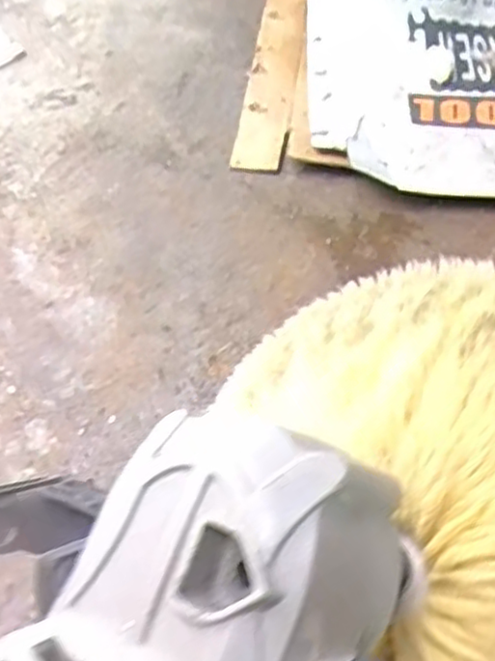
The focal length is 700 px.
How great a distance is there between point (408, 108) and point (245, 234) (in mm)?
370

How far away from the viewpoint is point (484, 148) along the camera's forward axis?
44.30 inches

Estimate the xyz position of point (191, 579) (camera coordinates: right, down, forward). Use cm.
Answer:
(-1.3, 5.8, 15.9)

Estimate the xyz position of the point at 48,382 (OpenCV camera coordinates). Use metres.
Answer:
(-0.256, 0.069, 0.924)

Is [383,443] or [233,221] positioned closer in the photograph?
[383,443]

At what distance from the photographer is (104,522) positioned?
7.16 inches

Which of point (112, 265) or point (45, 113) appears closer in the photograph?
point (112, 265)

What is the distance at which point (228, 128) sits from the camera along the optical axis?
1203 mm

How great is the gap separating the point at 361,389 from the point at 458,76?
3.755ft

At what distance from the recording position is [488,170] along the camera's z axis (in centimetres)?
108.1

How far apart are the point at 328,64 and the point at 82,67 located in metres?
0.444

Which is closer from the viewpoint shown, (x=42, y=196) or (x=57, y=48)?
(x=42, y=196)

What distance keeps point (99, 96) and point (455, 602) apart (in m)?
1.245

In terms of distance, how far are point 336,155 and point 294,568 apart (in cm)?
100.2

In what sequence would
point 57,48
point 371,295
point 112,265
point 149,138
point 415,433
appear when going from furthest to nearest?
point 57,48, point 149,138, point 112,265, point 371,295, point 415,433

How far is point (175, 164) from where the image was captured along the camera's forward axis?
1163 mm

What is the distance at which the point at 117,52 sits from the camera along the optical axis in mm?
1371

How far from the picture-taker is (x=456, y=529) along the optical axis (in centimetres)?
21.1

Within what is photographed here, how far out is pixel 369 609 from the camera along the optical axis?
16.5 centimetres

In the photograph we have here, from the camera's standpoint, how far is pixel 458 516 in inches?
8.37

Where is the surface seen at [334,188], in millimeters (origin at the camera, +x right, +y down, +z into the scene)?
(135, -216, 1102)

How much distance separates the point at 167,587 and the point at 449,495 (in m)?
0.101

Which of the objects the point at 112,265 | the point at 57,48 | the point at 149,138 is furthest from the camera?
the point at 57,48
